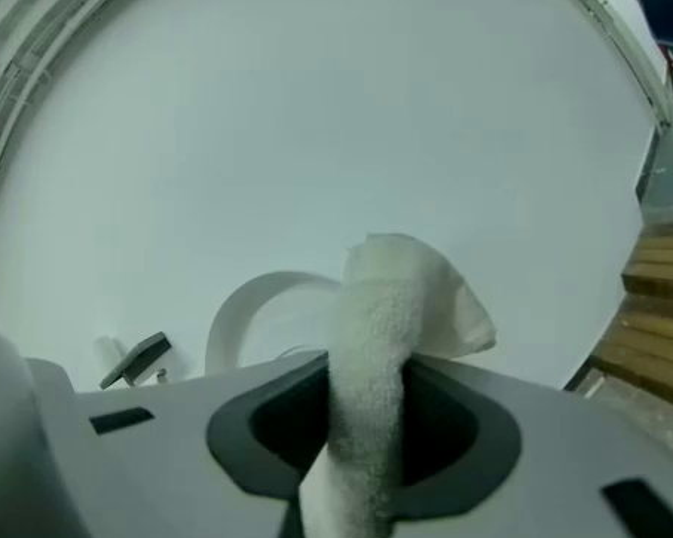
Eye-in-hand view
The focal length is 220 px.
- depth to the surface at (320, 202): 48.4 centimeters
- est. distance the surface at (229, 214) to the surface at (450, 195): 52.5 centimeters
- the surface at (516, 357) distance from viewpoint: 48.7 centimeters
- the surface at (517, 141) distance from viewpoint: 44.6 centimeters
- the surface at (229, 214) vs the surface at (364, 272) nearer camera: the surface at (364, 272)
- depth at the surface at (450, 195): 47.2 centimeters
